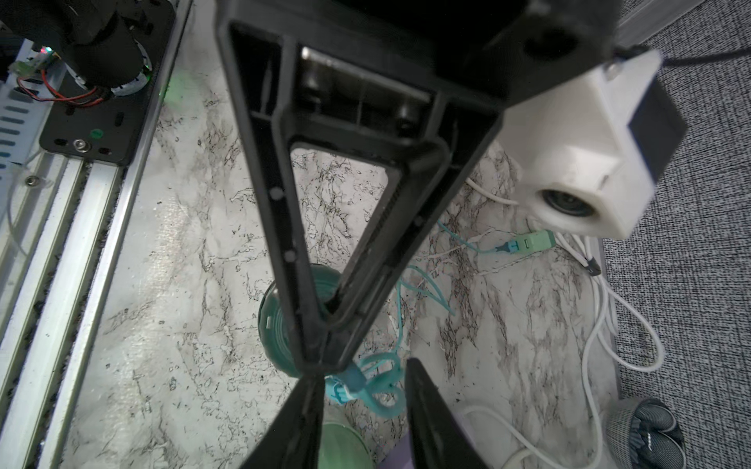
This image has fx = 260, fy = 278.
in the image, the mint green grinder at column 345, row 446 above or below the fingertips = below
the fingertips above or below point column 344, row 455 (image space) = above
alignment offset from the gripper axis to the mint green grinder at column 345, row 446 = left by 2 centimetres and down by 15 centimetres
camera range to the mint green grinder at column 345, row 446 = 21 centimetres
